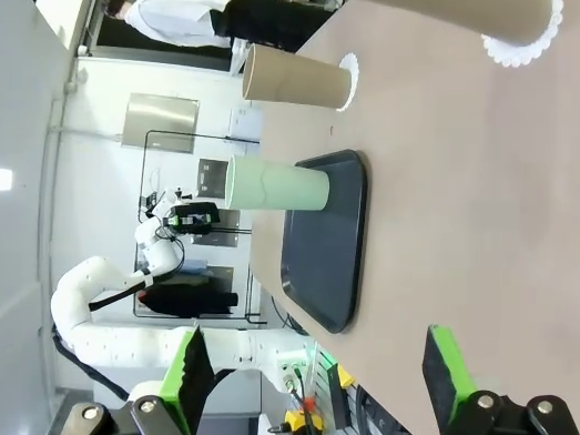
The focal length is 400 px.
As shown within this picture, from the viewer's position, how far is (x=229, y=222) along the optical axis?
4338 mm

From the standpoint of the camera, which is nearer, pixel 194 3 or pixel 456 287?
pixel 456 287

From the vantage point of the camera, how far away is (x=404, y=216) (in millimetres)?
432

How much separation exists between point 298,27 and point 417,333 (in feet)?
7.932

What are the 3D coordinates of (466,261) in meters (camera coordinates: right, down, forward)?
(0.155, 0.038, 0.328)

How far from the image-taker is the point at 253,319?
174.38 inches

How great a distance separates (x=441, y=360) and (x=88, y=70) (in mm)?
4941

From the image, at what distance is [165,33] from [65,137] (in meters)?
2.338

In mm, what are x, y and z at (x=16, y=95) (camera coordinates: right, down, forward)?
(-2377, -1049, 2802)

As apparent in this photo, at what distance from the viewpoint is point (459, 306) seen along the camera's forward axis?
32.9 cm

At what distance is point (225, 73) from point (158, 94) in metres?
0.824

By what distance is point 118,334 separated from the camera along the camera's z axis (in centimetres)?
94.3

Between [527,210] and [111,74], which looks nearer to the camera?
[527,210]

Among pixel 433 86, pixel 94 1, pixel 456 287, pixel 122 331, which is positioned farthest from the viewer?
pixel 94 1

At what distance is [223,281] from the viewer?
4.398m

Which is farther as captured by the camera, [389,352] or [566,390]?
[389,352]

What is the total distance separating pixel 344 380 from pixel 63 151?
14.154 ft

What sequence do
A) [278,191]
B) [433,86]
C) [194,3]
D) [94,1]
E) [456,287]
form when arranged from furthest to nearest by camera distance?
[94,1] > [194,3] > [278,191] > [433,86] > [456,287]

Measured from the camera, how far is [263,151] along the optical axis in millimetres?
1172

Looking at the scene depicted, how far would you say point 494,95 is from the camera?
0.993ft

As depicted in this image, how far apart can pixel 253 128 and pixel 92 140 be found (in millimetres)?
1859

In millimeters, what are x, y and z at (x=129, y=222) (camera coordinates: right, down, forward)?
(-1780, 50, 4213)

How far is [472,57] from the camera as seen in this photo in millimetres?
329
